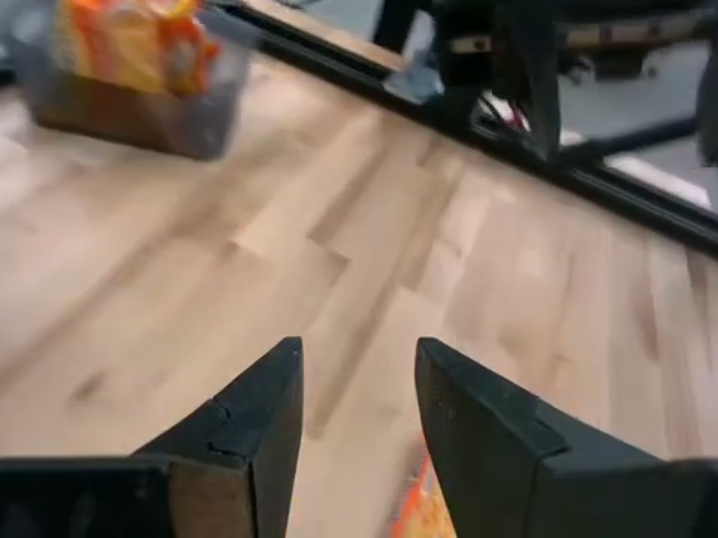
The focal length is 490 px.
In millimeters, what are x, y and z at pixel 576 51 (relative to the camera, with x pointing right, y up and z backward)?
(109, 110, -254)

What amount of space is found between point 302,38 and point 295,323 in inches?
18.58

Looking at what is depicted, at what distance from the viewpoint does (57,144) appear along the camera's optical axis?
0.389 metres

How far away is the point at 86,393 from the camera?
25.7 cm

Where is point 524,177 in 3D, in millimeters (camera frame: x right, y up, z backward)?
(192, 107, -585)

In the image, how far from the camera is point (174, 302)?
1.042 ft

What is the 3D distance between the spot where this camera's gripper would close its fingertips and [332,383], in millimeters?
210

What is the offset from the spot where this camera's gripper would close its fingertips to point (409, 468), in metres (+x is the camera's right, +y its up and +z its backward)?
(0.029, -0.098, -0.178)

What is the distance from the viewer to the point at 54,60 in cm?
35.9

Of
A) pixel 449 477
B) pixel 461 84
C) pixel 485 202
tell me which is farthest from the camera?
pixel 485 202

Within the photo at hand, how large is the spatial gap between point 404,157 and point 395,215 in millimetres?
107

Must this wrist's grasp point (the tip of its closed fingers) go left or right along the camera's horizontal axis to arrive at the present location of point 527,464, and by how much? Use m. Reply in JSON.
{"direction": "right", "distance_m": 0.021}

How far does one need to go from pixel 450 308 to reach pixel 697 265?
1.117ft

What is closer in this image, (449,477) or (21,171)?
(449,477)

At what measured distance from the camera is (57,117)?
0.391 m

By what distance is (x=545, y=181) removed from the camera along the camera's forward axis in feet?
1.946

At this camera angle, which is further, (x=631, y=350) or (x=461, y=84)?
(x=631, y=350)

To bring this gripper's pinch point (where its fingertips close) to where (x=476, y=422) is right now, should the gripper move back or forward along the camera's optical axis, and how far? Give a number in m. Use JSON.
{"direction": "back", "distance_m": 0.035}

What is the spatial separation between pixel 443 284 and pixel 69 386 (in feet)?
0.931

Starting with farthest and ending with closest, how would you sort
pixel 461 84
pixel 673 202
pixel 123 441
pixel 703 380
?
pixel 673 202, pixel 703 380, pixel 461 84, pixel 123 441

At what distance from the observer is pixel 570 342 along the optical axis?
1.339 ft

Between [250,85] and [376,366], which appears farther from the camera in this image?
[250,85]

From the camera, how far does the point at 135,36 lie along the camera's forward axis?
0.357 m

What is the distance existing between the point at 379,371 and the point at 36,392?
0.206 meters

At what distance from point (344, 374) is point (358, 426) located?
0.122 feet

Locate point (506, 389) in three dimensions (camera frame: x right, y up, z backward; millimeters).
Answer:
(24, -20, -81)

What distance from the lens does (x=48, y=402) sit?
247 millimetres
